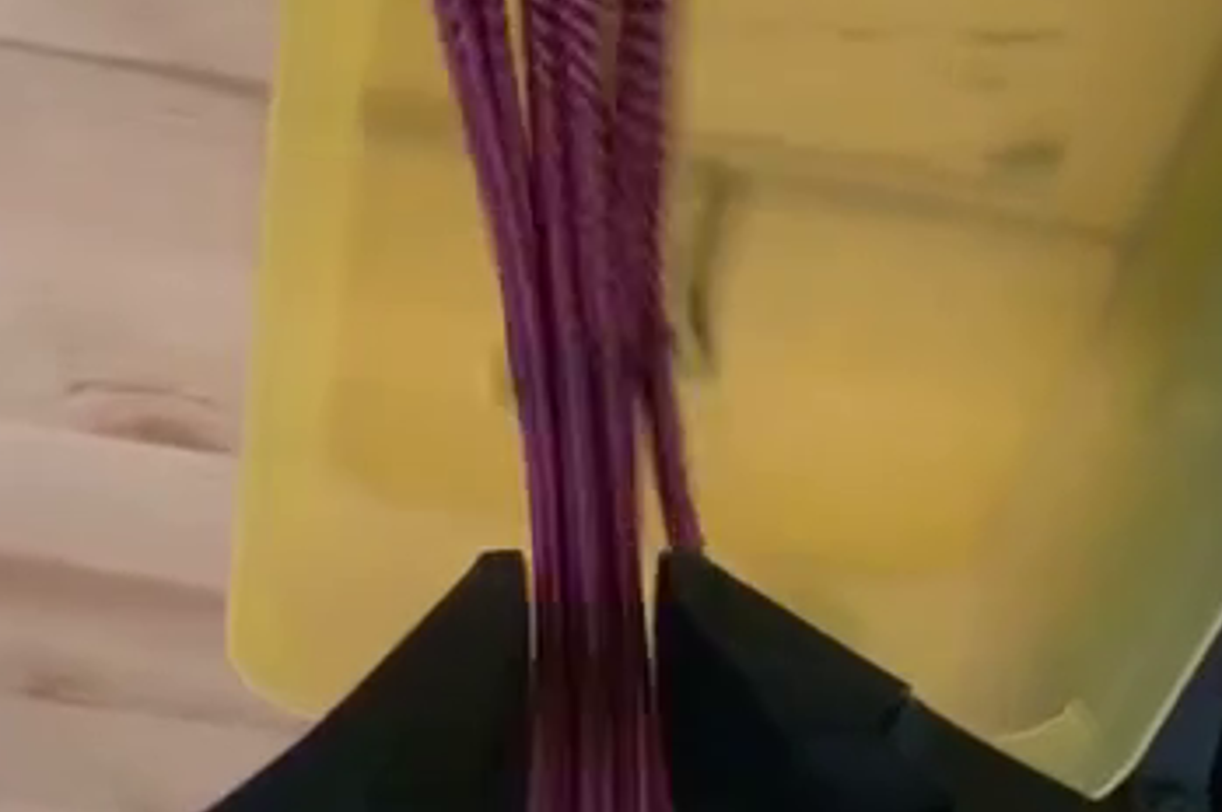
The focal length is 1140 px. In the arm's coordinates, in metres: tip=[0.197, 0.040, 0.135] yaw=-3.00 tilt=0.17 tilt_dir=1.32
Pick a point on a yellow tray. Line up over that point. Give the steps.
Yellow tray: pixel (1146, 19)
Spot straight below the gripper: (601, 593)
Gap right in the image ≈ 0.109 m
Gap up in the image ≈ 0.026 m
Image right, in the arm's axes = (cos(yaw), sin(yaw)) = (cos(-3.00), sin(-3.00)) = (-0.990, -0.141)
Image up, in the arm's axes = (-sin(yaw), cos(yaw)) = (0.141, -0.990)
Move = gap right × image right + gap up × image up = 0.109 × (-0.990, -0.141) + 0.026 × (0.141, -0.990) = (-0.104, -0.041) m
New position = tip + move = (0.197, 0.040) + (-0.104, -0.041) = (0.093, -0.001) m
Distance to move = √((-0.104)² + (-0.041)²) = 0.112 m
Lined up before the move (within 0.02 m)? 0.112 ≥ 0.02, so no
